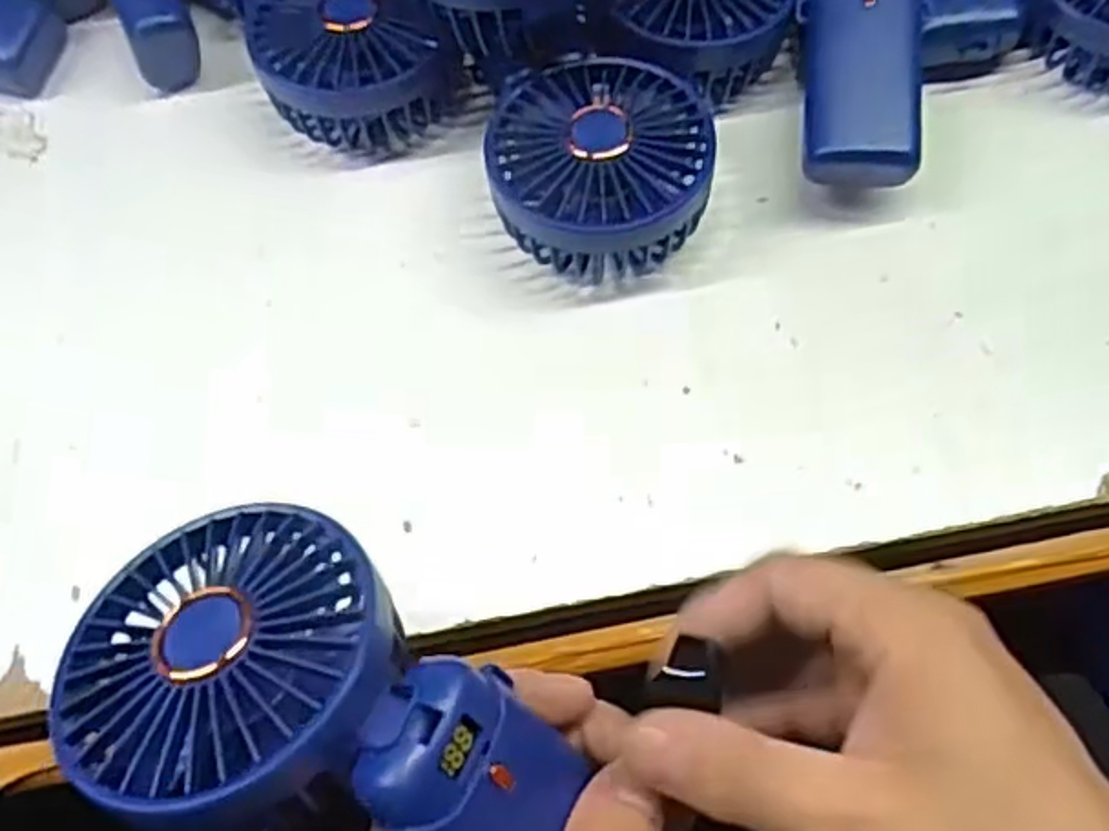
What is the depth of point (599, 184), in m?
0.39
